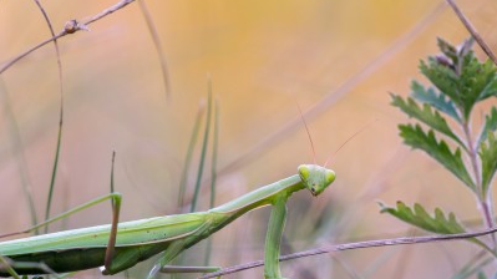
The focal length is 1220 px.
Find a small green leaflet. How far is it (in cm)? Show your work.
Position in the image: (426, 218)
Opposite edges: (383, 207), (465, 229)
Apparent size = √((465 - 383)² + (229 - 207)²) = 85 px
True size ≈ 1.5 cm
Distance = focal length × true size / apparent size = 1220 × 1.5 / 85 = 21.5 cm
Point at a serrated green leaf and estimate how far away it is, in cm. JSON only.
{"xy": [463, 77], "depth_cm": 22.4}
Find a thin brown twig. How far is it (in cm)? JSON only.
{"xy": [395, 239], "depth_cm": 21.0}
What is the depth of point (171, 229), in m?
0.234
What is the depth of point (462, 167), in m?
0.222
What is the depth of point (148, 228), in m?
0.232
